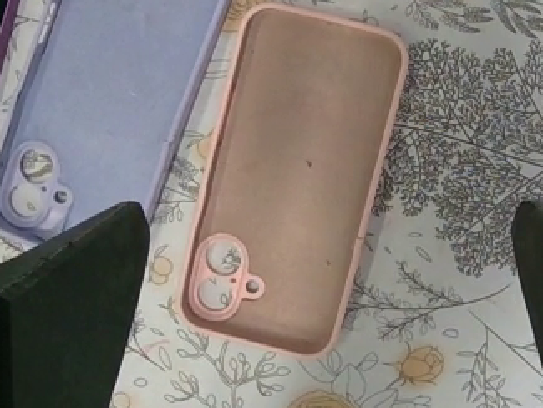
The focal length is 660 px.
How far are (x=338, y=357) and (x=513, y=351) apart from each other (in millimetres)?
81

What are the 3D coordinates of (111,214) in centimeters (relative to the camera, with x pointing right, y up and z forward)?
(-3.2, -0.2, 13.7)

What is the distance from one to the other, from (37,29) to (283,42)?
0.112m

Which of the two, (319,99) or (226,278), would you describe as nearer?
(319,99)

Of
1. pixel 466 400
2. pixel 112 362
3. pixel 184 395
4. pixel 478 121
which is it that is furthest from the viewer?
pixel 184 395

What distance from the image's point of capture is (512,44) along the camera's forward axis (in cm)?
27.6

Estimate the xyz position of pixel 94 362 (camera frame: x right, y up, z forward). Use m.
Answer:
(-0.032, -0.028, 0.126)

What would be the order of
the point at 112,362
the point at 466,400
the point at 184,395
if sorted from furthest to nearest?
the point at 184,395 > the point at 466,400 > the point at 112,362

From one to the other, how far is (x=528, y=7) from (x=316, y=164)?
0.117 metres

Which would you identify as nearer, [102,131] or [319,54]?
[319,54]

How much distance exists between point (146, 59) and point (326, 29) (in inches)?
3.27

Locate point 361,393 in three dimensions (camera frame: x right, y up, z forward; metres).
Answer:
(0.043, -0.088, 0.312)

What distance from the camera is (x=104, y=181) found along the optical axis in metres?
0.311

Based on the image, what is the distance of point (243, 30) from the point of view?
28.1 centimetres

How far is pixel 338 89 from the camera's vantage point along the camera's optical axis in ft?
0.944

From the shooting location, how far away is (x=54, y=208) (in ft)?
1.040

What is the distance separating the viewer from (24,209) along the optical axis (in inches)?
12.65

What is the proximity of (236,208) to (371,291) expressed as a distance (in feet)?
0.239

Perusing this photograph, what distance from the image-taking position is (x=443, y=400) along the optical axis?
1.007 feet

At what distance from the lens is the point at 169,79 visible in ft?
0.978

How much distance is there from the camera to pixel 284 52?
0.289 meters

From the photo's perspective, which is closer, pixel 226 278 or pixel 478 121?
pixel 478 121
